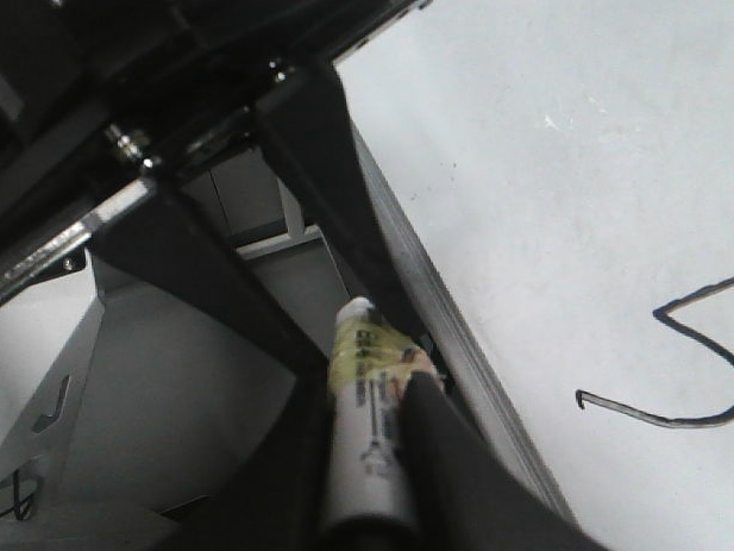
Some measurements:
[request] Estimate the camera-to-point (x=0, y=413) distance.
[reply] 43.9 centimeters
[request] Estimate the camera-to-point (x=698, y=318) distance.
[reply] 22.9 centimeters
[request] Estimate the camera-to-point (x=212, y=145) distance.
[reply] 14.6 centimeters
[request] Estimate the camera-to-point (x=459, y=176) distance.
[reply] 32.0 centimeters
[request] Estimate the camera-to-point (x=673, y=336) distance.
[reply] 23.4 centimeters
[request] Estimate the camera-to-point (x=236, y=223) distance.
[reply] 130.1 centimeters
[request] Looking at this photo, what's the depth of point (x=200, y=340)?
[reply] 132.7 centimeters
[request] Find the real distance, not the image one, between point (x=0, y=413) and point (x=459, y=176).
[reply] 37.8 centimeters
